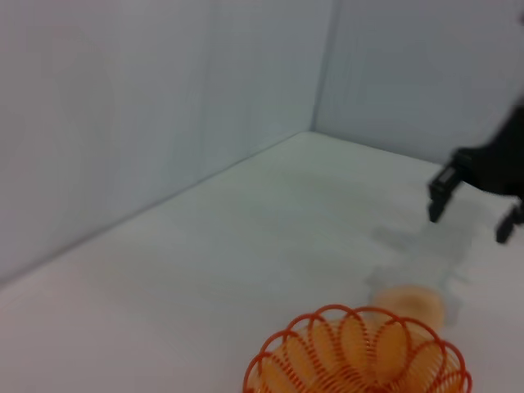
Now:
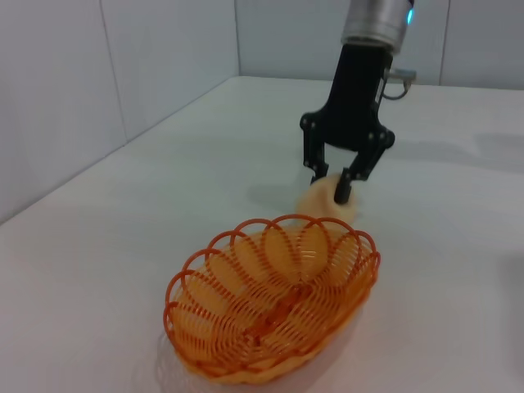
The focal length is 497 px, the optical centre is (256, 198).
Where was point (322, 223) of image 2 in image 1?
[406, 323]
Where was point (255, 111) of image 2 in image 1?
[325, 172]
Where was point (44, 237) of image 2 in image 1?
[111, 272]
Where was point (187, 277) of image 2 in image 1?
[264, 359]
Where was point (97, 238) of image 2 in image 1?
[163, 284]
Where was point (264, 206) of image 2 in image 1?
[333, 282]
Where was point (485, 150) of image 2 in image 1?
out of view
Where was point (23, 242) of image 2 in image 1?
[89, 274]
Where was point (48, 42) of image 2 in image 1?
[151, 79]
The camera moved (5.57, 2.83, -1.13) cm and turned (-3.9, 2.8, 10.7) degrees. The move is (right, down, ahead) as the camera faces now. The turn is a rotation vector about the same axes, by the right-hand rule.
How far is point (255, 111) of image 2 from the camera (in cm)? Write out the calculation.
Match in image 1: (325, 172)
Lens distortion: small
With the camera's turn undone = (325, 172) rotated by (3.9, -2.8, -10.7) degrees = (292, 128)
Parallax in x = 292 - 255 = 37 px
Pixels from centre = 292 - 256 = 36 px
Depth = (focal length * move right - pixels from centre * move ahead) / parallax = (497 * 5.57 - 36 * (-1.13)) / 37 = (2768.29 - (-40.68)) / 37 = 2808.97 / 37 = 75.9 cm
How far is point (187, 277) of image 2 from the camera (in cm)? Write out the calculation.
Match in image 1: (264, 359)
Lens distortion: small
With the camera's turn undone = (264, 359) rotated by (3.9, -2.8, -10.7) degrees = (266, 320)
Parallax in x = 266 - 187 = 79 px
Pixels from centre = 266 - 256 = 10 px
Depth = (focal length * move right - pixels from centre * move ahead) / parallax = (497 * 5.57 - 10 * (-1.13)) / 79 = (2768.29 - (-11.3)) / 79 = 2779.59 / 79 = 35.2 cm
